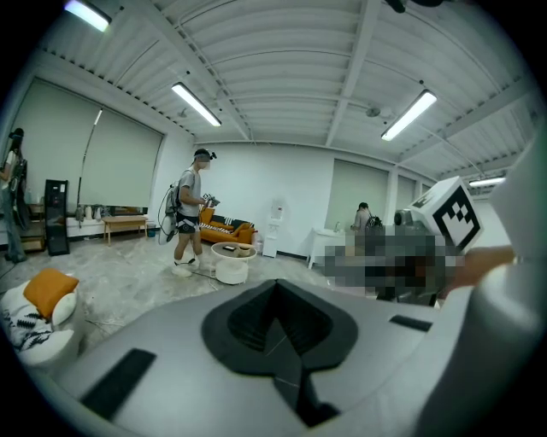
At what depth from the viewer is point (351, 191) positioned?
8.790 ft

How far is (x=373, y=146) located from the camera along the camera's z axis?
7.270ft

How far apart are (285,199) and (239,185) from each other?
1.15m

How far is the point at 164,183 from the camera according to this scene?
8.384ft

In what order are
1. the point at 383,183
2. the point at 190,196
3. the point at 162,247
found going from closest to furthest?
the point at 190,196
the point at 162,247
the point at 383,183

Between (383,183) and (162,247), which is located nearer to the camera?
(162,247)

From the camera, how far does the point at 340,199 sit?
272.4 centimetres

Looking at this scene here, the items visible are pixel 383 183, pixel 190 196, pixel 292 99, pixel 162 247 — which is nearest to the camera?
pixel 190 196

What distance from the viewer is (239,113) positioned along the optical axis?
2040mm

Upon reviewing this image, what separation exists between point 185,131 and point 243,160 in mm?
1897

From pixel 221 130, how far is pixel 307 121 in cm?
207.9

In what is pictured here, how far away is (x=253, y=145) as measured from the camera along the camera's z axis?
9.598 ft

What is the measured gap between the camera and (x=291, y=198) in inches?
111.45

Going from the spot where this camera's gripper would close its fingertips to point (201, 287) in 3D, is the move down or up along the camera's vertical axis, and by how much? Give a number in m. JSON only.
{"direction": "down", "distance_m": 0.771}

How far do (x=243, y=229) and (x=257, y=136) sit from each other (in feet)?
7.16

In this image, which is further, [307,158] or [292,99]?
[307,158]

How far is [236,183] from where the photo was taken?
302.0 cm

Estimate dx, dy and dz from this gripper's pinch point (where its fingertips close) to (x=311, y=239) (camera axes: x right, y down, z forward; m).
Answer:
(0.803, 0.439, 2.683)

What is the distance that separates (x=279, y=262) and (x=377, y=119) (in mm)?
3103

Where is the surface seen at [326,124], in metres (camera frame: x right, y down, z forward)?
(0.962, -1.745, 1.995)

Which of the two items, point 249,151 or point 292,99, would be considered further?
point 249,151

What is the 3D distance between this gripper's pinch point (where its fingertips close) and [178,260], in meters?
1.85

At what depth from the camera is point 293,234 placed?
2847 millimetres

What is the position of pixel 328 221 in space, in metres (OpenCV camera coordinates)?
(1.207, 0.091, 2.784)

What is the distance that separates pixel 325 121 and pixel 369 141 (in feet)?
3.56

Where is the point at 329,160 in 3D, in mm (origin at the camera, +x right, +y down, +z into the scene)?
(1237, -1316, 2669)

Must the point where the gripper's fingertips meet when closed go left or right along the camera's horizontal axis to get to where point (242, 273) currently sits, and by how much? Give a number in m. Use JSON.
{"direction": "left", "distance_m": 0.420}
